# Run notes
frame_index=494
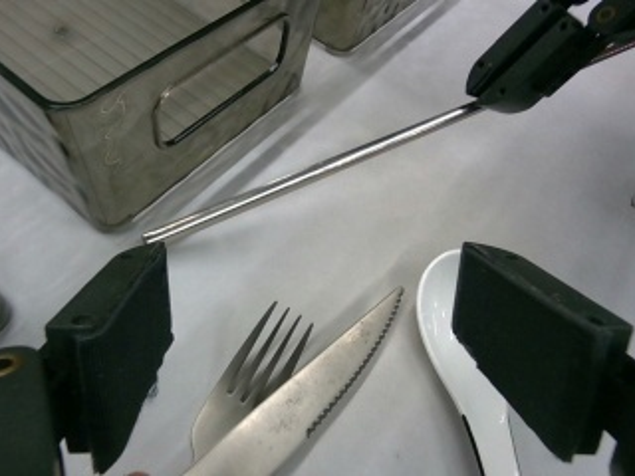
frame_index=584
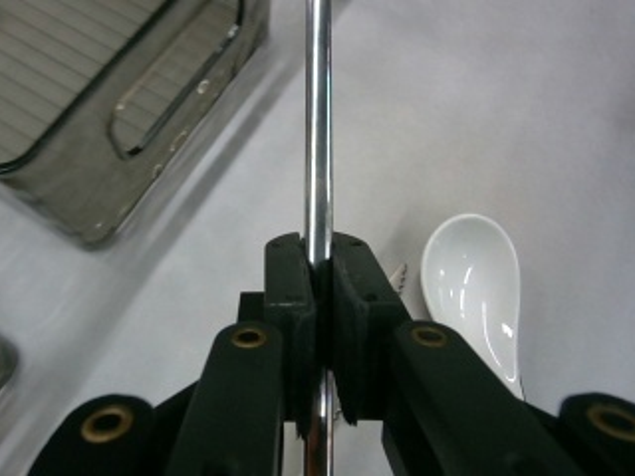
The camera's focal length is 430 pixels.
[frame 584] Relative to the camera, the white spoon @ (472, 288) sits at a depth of 18.3 cm.
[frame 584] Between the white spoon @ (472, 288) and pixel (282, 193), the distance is 9.1 cm.
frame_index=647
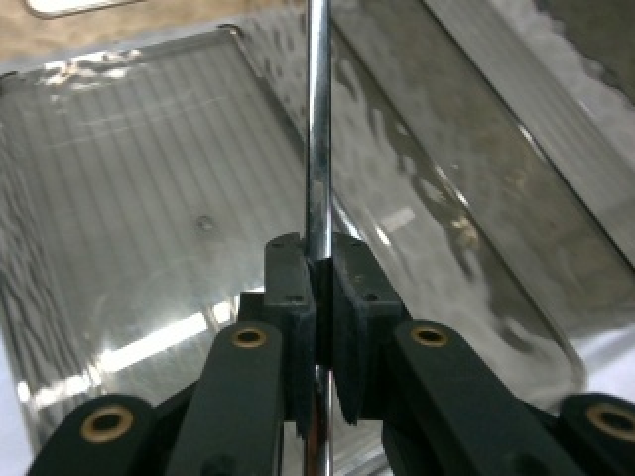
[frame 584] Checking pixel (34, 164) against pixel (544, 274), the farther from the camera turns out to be pixel (544, 274).
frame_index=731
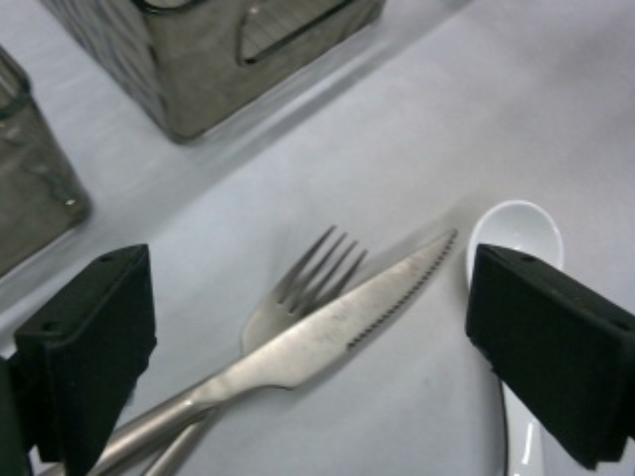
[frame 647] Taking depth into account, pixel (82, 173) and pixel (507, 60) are 29.2 cm apart.
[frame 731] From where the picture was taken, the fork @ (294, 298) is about 18.2 cm away.
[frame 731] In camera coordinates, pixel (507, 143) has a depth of 23.7 cm.
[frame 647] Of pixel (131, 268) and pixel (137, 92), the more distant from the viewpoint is pixel (137, 92).
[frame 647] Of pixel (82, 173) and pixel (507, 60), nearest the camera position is pixel (82, 173).
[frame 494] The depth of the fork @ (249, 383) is 16.5 cm.
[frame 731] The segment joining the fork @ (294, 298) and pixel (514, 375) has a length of 10.7 cm.
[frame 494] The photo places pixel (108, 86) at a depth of 12.9 cm.
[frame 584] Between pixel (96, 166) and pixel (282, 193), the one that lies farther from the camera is pixel (282, 193).
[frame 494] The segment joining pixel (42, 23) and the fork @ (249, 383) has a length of 24.4 cm.
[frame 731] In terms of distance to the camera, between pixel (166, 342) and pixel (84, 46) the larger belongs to pixel (84, 46).
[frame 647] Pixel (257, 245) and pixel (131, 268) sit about 6.2 cm from each other.
